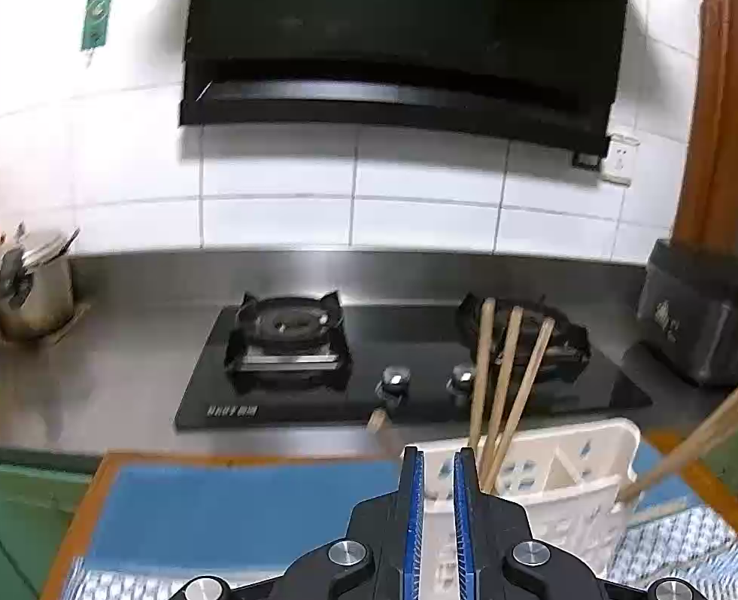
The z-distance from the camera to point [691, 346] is seventy centimetres.
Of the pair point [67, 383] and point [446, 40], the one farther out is point [446, 40].
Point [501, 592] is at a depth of six centimetres.
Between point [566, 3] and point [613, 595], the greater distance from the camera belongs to point [566, 3].
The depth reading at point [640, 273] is one hundred seven centimetres.
